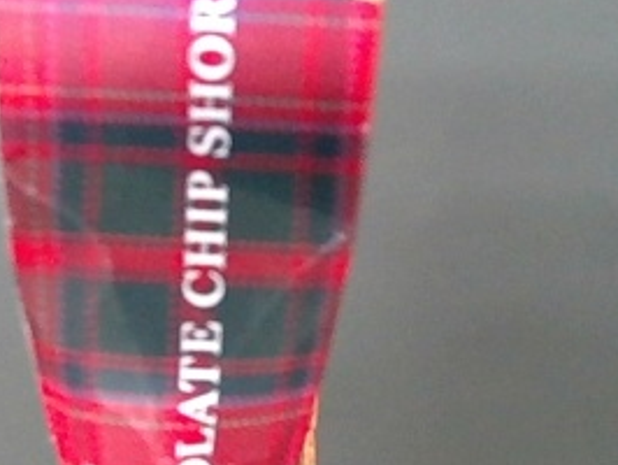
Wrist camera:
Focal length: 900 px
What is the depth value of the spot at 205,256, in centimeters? 9.4 centimeters
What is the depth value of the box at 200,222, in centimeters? 9.3 centimeters
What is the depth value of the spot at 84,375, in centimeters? 9.5 centimeters
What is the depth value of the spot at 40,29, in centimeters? 8.8 centimeters
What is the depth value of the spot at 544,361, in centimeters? 52.7 centimeters
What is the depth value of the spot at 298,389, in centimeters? 10.2 centimeters
